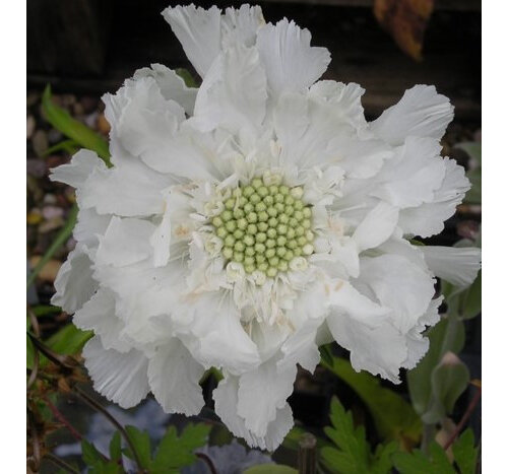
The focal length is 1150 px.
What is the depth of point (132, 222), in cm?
20.6
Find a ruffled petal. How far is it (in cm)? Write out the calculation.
Pixel: (233, 92)
Endpoints: (212, 129), (252, 48)
Size in the image = √((252 - 212)² + (129 - 48)²) = 90 px
Actual size ≈ 1.6 cm
Distance from the camera = focal length · actual size / size in the image = 1150 · 1.6 / 90 = 20.4 cm
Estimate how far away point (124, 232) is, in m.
0.204
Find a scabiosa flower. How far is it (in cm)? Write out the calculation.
Pixel: (256, 224)
Endpoints: (94, 383), (433, 87)
Size in the image = √((433 - 94)² + (383 - 87)²) = 450 px
Actual size ≈ 8.1 cm
Distance from the camera = focal length · actual size / size in the image = 1150 · 8.1 / 450 = 20.7 cm
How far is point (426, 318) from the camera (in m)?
0.209
